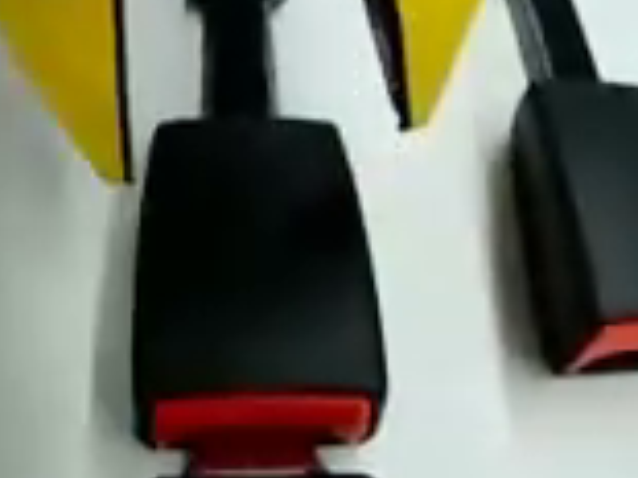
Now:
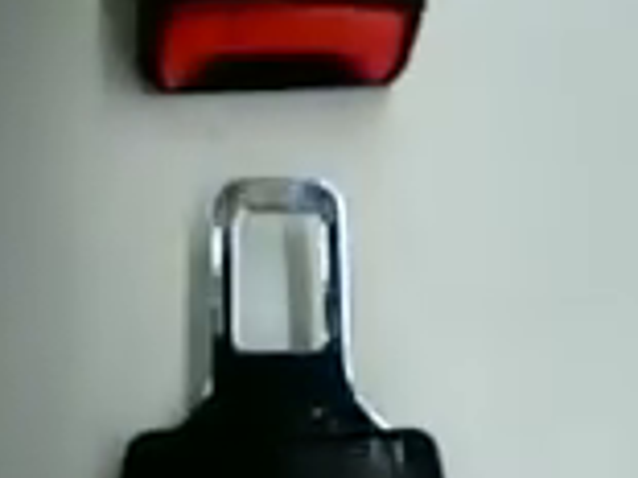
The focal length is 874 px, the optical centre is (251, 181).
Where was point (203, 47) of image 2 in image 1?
[614, 345]
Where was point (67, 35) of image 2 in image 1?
[474, 324]
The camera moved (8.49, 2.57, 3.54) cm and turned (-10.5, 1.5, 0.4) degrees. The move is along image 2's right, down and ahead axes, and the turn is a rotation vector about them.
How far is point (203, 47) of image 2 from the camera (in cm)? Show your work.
Match in image 1: (614, 345)
Lens distortion: too large to triangulate
Depth ≈ 15.2 cm
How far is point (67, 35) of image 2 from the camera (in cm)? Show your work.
Match in image 1: (474, 324)
Lens distortion: too large to triangulate
Depth ≈ 17.1 cm
